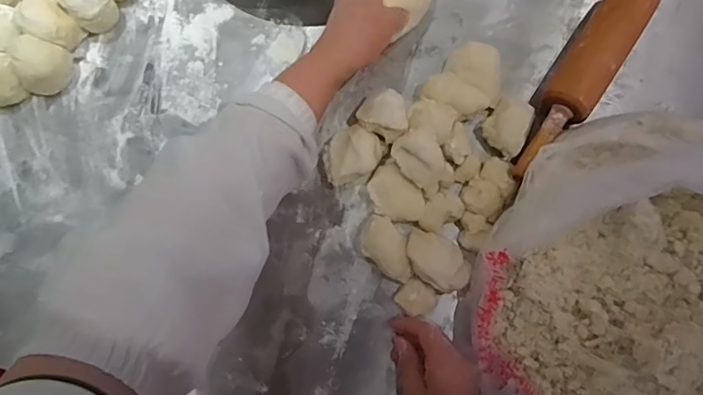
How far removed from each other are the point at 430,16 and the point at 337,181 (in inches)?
8.95

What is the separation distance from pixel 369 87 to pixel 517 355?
0.318 meters

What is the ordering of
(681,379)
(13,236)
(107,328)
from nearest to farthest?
1. (107,328)
2. (681,379)
3. (13,236)

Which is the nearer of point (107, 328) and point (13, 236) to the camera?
point (107, 328)

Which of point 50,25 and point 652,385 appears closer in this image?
point 652,385

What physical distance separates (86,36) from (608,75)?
570 millimetres

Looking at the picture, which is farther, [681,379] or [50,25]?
[50,25]

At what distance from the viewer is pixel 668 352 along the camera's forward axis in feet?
1.404

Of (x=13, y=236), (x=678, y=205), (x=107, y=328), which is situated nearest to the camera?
(x=107, y=328)

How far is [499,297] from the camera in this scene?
47.2 cm

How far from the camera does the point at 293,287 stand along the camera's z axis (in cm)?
52.1

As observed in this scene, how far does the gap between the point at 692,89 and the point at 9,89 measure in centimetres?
75.4

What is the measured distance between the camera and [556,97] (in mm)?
515

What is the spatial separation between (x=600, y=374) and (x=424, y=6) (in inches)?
16.27

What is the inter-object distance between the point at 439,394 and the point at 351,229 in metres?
0.183

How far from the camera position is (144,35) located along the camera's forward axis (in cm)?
57.4

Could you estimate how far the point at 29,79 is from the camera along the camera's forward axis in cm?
53.5

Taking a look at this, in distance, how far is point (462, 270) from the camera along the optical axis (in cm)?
49.7

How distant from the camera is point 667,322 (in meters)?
0.459

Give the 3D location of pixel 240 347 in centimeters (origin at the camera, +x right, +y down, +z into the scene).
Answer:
(-11.3, 15.2, 50.9)

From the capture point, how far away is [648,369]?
434mm

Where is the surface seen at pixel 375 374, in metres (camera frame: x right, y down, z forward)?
(0.025, 0.183, 0.516)

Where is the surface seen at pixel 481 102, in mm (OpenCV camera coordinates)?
(138, -101, 532)
